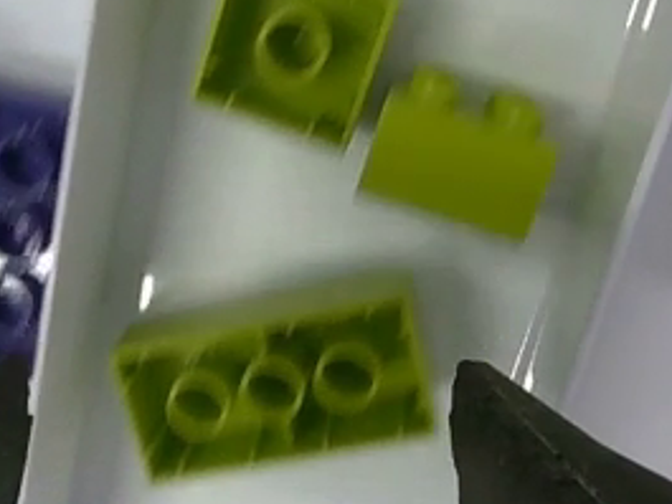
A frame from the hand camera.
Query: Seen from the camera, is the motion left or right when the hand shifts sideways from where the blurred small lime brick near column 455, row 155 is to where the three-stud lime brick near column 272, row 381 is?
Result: Left
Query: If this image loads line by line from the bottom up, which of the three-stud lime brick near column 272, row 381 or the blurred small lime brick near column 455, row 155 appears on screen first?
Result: The three-stud lime brick
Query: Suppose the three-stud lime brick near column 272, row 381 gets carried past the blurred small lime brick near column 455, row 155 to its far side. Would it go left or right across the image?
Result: Right
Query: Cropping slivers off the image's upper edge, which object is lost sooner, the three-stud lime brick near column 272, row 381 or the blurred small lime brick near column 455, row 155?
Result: The blurred small lime brick
